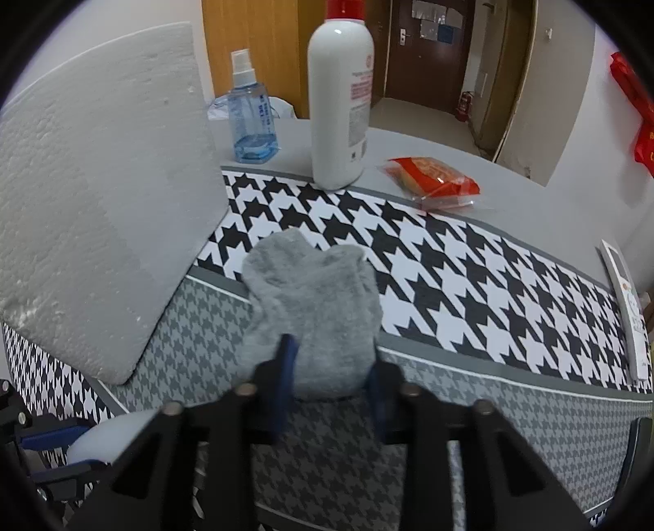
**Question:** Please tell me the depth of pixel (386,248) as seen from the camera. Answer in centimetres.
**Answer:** 17.1

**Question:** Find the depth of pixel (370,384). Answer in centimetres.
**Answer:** 9.1

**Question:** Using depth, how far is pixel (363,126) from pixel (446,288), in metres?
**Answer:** 0.142

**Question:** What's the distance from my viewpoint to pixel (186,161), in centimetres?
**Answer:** 12.7

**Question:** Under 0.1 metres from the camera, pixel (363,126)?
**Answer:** no

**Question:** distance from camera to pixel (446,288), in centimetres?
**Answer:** 15.2

